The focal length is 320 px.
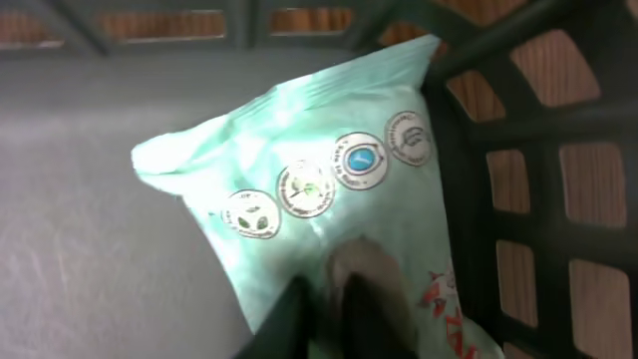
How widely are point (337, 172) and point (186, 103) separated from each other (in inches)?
1.93

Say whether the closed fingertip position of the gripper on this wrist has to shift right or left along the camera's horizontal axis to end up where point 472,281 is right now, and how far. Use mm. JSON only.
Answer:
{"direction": "right", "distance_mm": 54}

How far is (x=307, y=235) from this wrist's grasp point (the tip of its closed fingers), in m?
0.02

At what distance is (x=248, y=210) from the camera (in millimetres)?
96

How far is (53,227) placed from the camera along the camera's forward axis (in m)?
0.09

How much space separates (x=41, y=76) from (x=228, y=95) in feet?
0.16

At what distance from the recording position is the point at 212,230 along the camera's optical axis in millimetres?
97

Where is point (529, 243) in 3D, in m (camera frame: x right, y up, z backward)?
(0.062, -0.019, -0.096)

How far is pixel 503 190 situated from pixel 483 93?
0.03 m

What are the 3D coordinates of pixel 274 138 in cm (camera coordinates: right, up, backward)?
(-1.4, 1.3, -9.8)

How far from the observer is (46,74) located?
8.5 centimetres

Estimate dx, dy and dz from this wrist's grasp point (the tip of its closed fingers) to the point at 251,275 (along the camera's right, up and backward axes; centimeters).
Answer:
(-2.0, 0.5, -0.1)

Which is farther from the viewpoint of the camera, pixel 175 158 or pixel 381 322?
pixel 175 158

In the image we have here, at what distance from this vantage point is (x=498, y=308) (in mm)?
108

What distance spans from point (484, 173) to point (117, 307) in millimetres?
122

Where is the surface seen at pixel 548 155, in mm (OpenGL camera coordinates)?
(61, 7, -86)

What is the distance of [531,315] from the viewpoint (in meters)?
0.10

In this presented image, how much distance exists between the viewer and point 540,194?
0.09 m

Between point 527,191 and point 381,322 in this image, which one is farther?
point 527,191

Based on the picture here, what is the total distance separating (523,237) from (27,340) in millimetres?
147

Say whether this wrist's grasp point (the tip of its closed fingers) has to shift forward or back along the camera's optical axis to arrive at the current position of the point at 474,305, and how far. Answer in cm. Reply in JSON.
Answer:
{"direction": "forward", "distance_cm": 1.9}

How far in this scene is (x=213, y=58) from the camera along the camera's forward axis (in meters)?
0.09

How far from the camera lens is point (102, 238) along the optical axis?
3.66 inches

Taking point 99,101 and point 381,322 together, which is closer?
point 381,322

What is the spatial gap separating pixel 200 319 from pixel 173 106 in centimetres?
6.6
